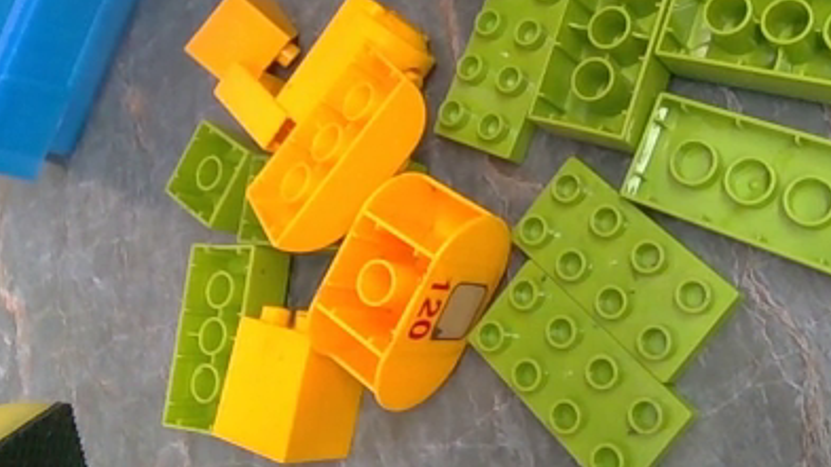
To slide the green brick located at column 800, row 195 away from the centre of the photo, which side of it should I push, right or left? Left.
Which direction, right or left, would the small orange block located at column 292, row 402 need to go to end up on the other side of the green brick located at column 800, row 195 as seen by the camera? Right.
